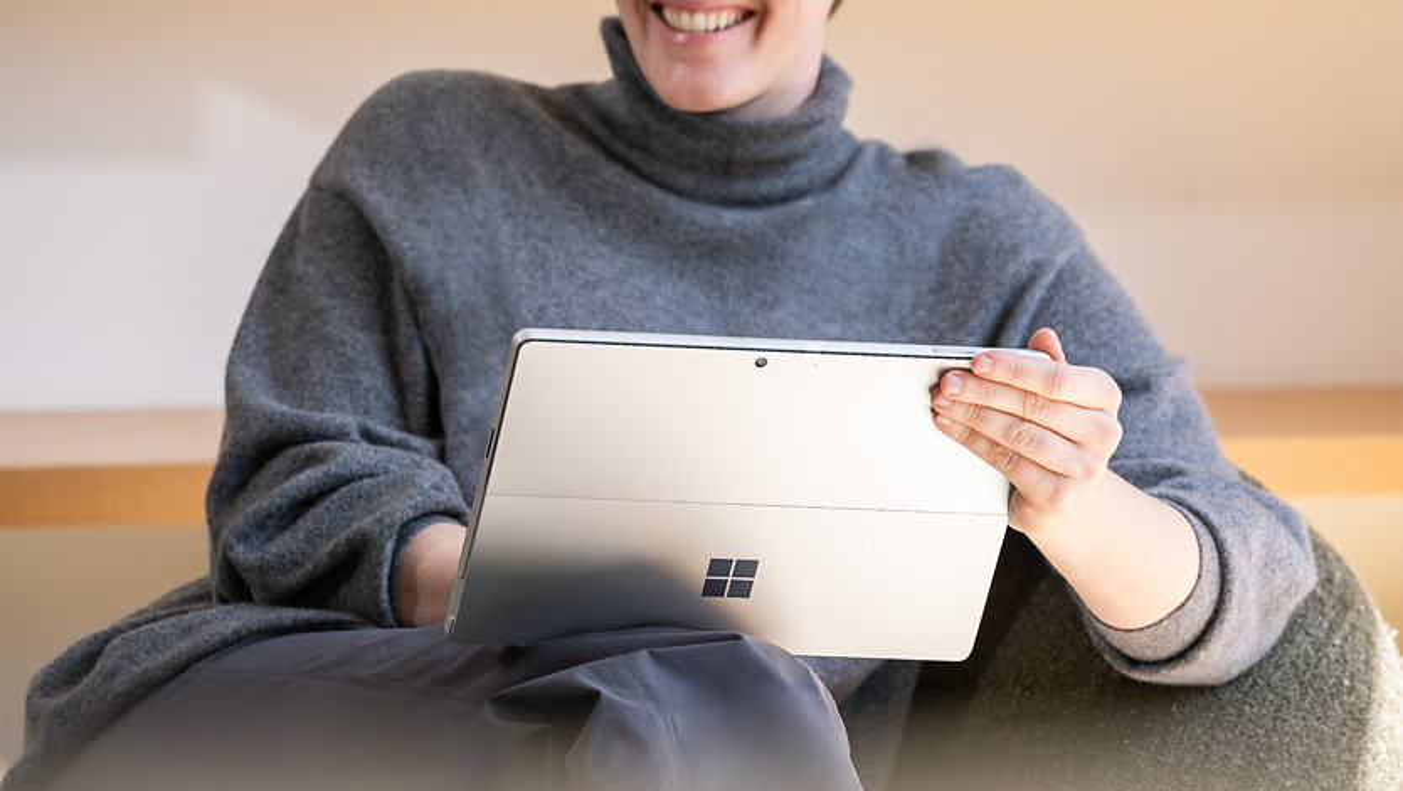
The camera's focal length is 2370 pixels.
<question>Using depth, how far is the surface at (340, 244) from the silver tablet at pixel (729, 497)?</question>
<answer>The distance is about 0.50 m.</answer>
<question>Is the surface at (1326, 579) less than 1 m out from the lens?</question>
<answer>no</answer>
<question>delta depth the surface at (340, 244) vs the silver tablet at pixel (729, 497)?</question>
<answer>Roughly 0.39 m farther from the camera.</answer>
